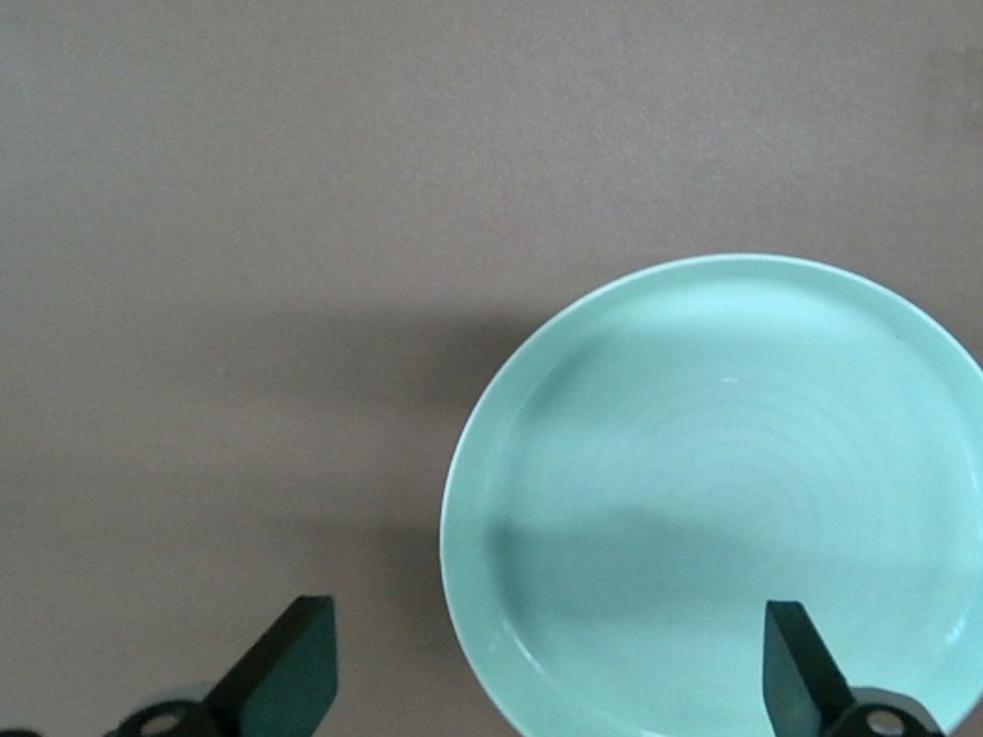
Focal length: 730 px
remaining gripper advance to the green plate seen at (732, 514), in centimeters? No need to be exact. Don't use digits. Seven centimetres.
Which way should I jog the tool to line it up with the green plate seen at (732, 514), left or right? Right.
